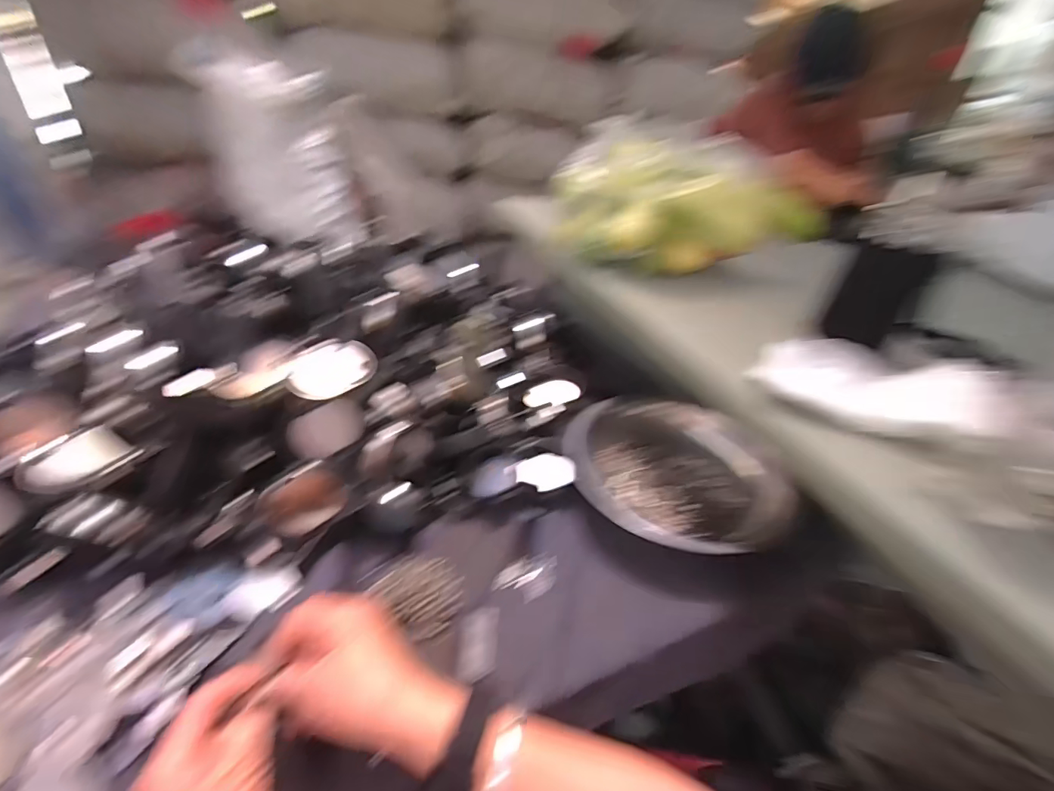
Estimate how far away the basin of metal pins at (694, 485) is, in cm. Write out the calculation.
Edges: (562, 439), (797, 511)
Physical size ≈ 30.2 cm
Apparent size = √((797 − 562)² + (511 − 439)²) = 246 px
Focal length ≈ 460 px
Distance = focal length × physical size / apparent size = 460 × 30.2 / 246 = 56.5 cm
